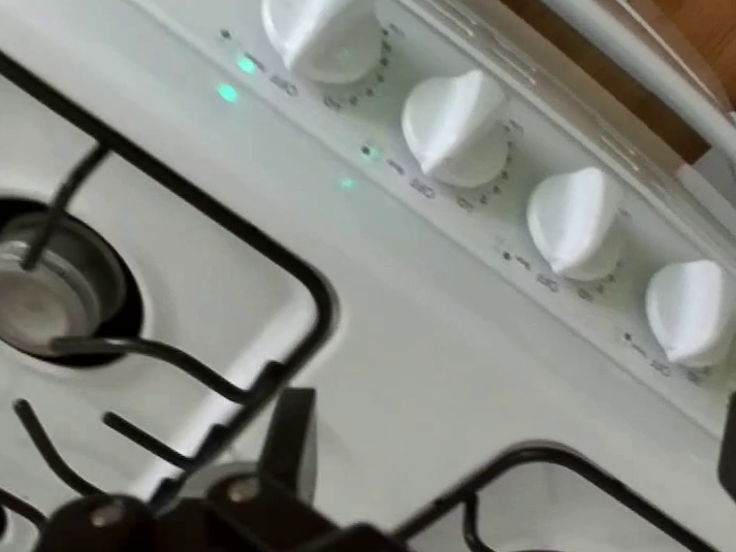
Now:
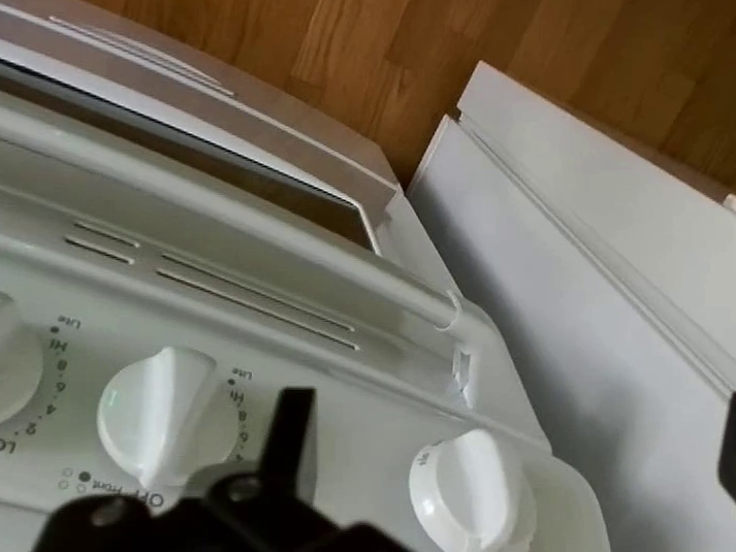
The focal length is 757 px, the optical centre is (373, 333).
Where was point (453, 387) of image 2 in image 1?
out of view
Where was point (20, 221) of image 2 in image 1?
[568, 108]
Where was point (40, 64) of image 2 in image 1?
out of view
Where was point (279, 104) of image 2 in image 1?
[654, 15]
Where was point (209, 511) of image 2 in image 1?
on the gripper
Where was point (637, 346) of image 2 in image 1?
out of view
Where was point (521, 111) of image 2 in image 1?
out of view
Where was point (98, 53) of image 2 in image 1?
out of view
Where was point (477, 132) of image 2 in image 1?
out of view
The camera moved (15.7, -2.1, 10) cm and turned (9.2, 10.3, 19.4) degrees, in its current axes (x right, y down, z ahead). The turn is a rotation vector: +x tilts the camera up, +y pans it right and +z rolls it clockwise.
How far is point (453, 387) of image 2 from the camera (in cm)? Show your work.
In image 1: out of view, so can't triangulate
Estimated depth ≈ 42.2 cm
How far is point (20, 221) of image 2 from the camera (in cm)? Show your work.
In image 1: (568, 108)
Lens distortion: small
Corrected for the turn = (568, 108) rotated by (-9.2, -10.3, -19.4) degrees = (365, 210)
Shift in x = 365 - 20 = 345 px
Pixels from centre = 365 - 373 = -8 px
Depth = (focal length · move right - pixels from centre · move ahead) / shift = (757 · 15.7 - (-8) · 10) / 345 = (11884.9 - (-80)) / 345 = 11964.9 / 345 = 34.7 cm
